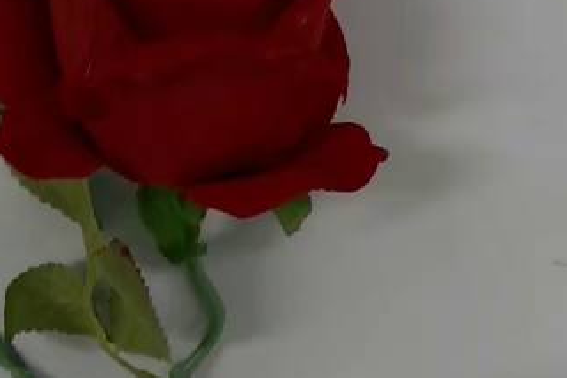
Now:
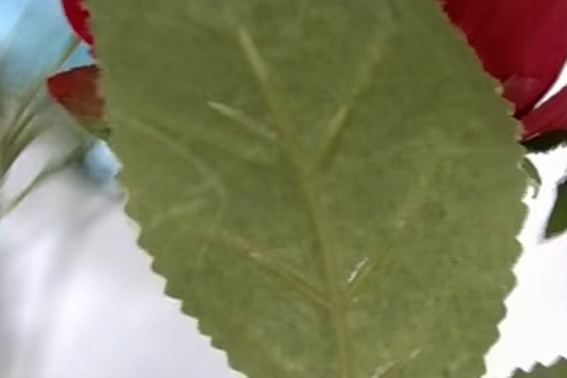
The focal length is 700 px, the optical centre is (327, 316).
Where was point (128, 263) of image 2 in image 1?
out of view
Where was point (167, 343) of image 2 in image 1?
out of view
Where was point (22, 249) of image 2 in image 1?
out of view
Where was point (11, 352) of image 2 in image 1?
out of view
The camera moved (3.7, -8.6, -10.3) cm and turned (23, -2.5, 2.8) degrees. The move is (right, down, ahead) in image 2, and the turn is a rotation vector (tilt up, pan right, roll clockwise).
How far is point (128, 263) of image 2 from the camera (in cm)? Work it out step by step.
Same point in image 1: out of view, so can't triangulate
Estimated depth ≈ 28.6 cm
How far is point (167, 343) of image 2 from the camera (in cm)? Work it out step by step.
Same point in image 1: out of view, so can't triangulate
Estimated depth ≈ 28.8 cm
